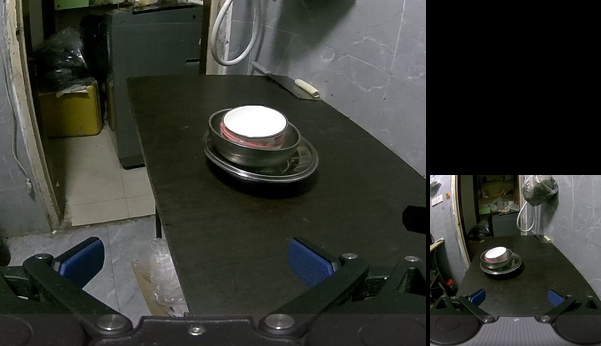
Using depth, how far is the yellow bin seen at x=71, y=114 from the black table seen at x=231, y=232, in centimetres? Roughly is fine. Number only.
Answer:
178
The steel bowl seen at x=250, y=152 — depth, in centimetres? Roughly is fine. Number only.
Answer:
34
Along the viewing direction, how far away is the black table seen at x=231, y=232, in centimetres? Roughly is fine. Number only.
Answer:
31
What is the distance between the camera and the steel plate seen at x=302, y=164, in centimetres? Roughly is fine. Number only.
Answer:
38
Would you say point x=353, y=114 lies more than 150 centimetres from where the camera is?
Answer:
No.
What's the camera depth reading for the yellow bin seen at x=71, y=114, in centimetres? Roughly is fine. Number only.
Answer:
173
